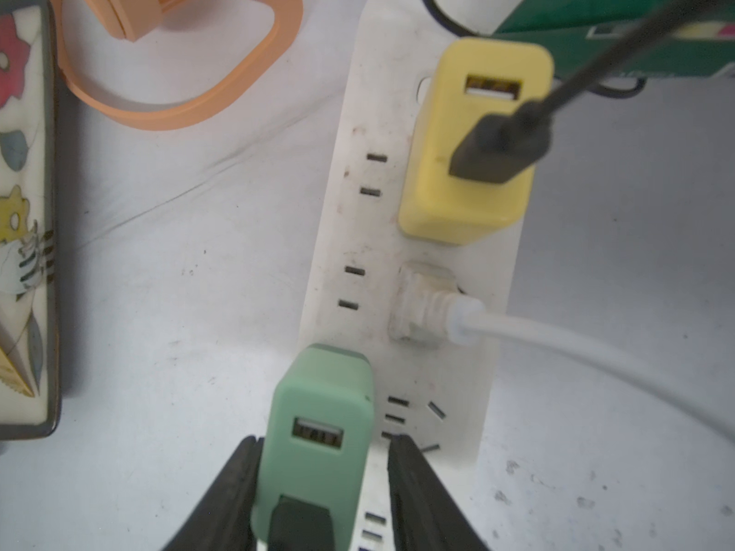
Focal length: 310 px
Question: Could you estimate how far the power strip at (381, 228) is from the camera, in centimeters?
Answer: Roughly 11 cm.

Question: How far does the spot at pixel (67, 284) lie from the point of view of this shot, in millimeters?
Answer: Roughly 152 mm.

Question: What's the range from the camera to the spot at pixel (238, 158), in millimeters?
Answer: Roughly 153 mm.

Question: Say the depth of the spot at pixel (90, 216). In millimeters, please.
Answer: Roughly 153 mm.

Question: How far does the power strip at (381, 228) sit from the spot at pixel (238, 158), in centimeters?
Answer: Roughly 9 cm.

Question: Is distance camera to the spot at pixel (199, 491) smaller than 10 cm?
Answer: No.

